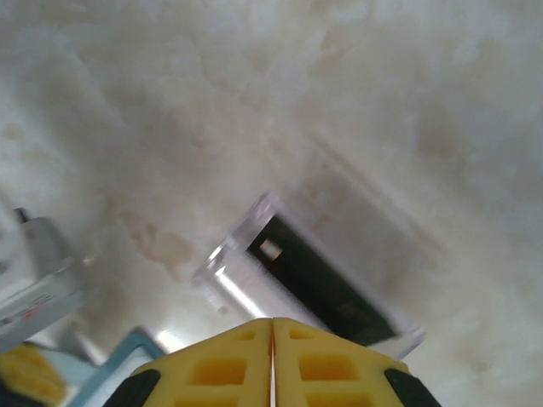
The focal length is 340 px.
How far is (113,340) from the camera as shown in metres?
0.235

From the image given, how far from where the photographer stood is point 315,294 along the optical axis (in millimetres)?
175

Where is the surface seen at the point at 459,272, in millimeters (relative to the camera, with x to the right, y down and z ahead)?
(121, 44, 213)

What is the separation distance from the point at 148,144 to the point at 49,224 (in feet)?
0.345

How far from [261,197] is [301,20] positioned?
0.125 metres

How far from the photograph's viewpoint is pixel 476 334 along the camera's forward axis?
0.689ft

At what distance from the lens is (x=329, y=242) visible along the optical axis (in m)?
0.222

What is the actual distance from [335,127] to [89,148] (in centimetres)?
17.7

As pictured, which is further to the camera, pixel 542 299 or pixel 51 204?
pixel 51 204

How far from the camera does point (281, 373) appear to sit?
0.063m

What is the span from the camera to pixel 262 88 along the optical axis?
232 millimetres

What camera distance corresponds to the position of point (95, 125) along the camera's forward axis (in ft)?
0.800

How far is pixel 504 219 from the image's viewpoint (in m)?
0.211

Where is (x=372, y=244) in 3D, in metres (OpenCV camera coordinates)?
(0.066, 0.027, 0.219)

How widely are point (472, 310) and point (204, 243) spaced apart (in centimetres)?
18.0

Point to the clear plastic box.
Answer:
(228, 272)

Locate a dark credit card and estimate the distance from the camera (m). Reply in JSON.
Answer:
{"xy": [326, 284], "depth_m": 0.174}

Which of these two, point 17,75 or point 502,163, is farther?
point 17,75
